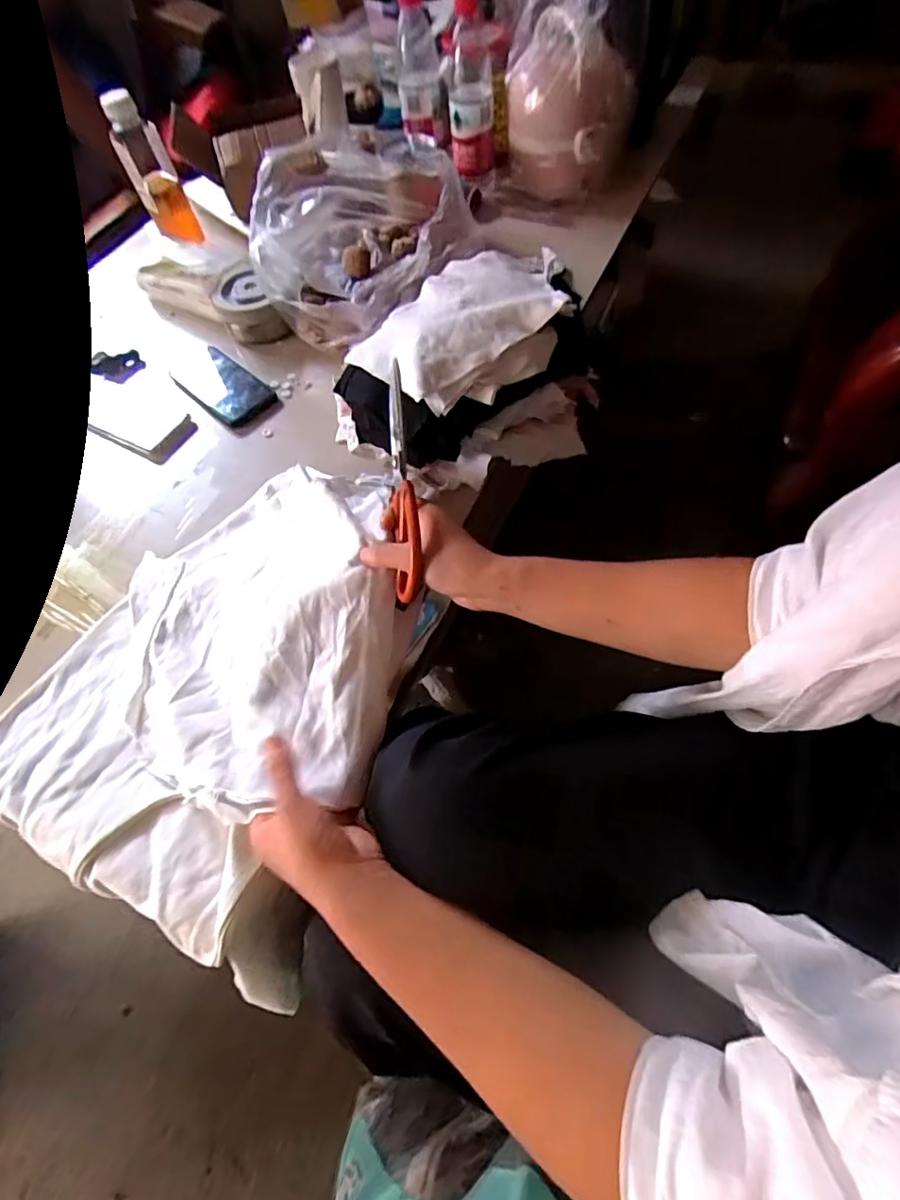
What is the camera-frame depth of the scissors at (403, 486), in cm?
44.8
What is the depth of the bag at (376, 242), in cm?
69.3
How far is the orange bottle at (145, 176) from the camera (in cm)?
75.3
